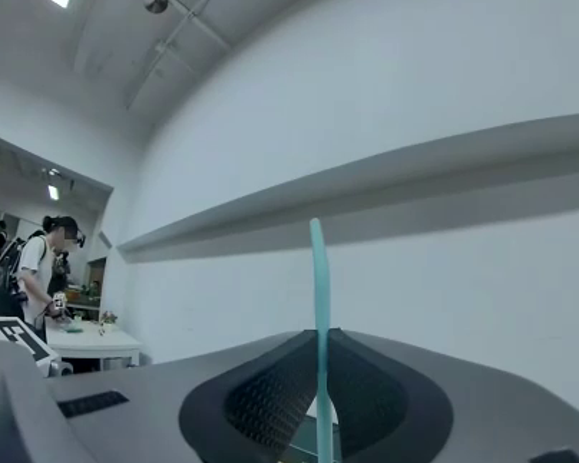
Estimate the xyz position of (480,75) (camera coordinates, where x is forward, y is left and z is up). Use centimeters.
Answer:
(29.1, -40.4, 34.9)

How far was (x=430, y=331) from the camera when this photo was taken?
39.6 centimetres

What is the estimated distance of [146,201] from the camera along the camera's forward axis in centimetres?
147.2

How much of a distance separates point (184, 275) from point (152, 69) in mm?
1887

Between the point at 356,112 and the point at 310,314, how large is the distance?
0.570 m

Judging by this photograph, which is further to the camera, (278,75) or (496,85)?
(278,75)

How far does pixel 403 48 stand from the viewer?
1.430 feet

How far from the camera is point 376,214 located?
0.549 m

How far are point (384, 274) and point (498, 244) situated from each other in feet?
0.908

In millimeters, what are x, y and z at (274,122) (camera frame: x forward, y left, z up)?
(688, 60, 365)

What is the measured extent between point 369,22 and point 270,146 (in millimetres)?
592

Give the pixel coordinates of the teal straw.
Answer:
[320, 314]

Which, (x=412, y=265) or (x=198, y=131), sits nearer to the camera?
(x=412, y=265)

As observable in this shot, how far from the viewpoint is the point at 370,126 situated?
44.6 cm

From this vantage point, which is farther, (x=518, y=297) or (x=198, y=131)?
(x=198, y=131)

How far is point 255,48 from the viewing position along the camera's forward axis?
106.5 cm

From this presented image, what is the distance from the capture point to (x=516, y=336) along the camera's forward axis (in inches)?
10.64

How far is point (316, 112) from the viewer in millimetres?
575
